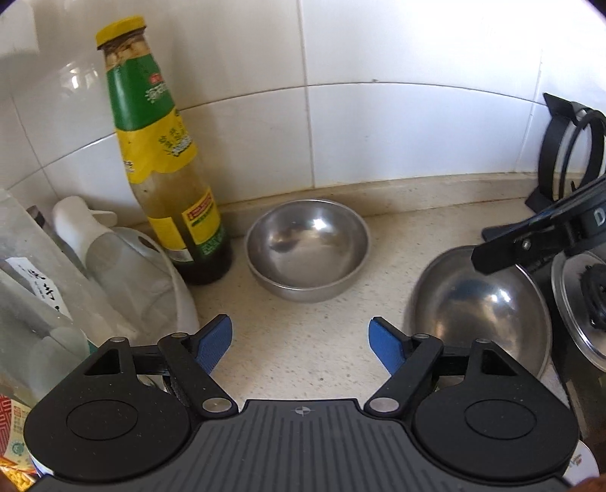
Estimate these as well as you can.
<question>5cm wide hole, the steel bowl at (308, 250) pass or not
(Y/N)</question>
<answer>N</answer>
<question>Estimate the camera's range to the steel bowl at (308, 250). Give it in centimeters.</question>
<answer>Approx. 27.5cm</answer>
